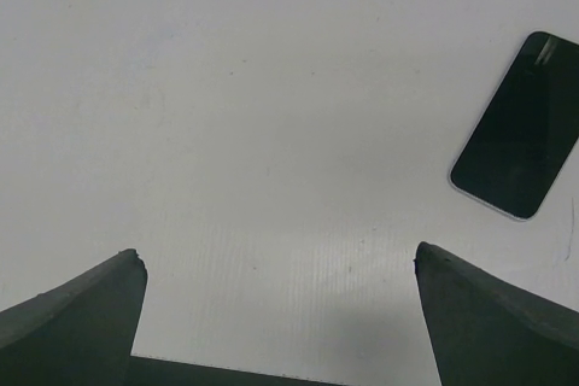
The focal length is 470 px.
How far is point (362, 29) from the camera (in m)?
0.415
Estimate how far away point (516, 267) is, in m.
0.351
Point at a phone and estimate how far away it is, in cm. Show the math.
Position in the image: (521, 141)
Edge pixels: (487, 203), (576, 44)
Size in pixels = √((576 - 487)² + (203 - 44)²) = 182 px
Physical size ≈ 14.6 cm
Distance from the camera = focal length × physical size / size in pixels = 470 × 14.6 / 182 = 37.7 cm
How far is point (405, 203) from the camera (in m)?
0.378
